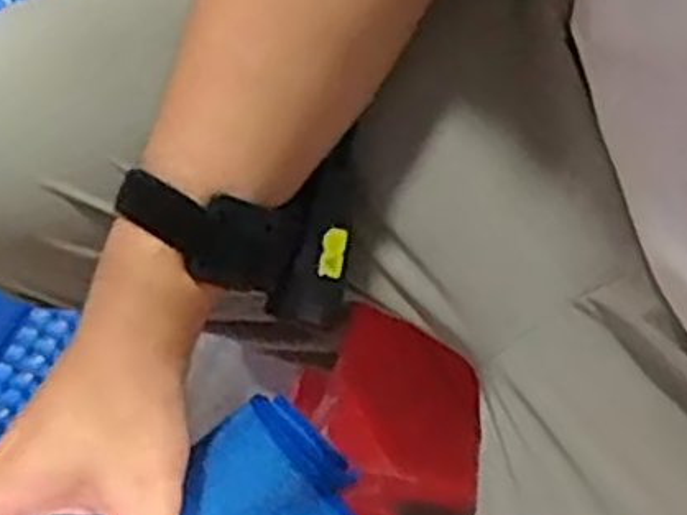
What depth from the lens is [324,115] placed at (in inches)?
15.21

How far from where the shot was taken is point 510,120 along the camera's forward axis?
0.425 metres

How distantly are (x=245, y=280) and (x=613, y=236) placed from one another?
158 mm

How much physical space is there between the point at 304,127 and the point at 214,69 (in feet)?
0.134

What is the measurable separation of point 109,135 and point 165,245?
0.096 metres

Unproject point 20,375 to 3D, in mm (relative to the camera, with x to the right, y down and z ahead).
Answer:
(-292, 108, 864)

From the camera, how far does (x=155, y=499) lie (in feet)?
1.183

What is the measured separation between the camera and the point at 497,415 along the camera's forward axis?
1.435ft

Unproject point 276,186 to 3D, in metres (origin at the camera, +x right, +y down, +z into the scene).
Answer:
(-0.027, -0.028, 0.387)

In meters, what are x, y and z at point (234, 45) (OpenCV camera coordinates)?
(-0.041, -0.079, 0.368)

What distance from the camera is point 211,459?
40.5cm

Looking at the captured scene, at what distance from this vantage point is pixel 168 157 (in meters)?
0.380

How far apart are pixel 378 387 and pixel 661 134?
0.868ft

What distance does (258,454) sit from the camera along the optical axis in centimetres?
41.0

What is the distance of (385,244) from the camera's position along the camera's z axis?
0.440m

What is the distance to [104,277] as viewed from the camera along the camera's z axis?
386 mm

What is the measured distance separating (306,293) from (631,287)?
0.138 metres

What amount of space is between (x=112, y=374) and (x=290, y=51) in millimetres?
140
